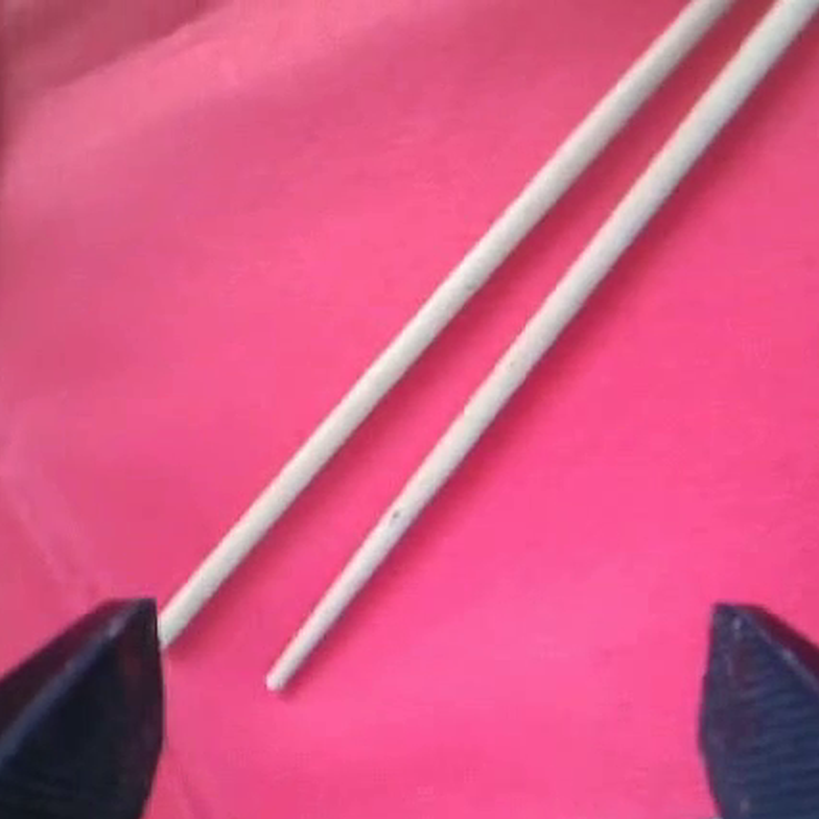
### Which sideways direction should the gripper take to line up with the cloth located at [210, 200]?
left

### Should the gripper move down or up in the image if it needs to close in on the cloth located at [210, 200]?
up

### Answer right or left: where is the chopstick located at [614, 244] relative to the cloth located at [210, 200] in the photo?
right

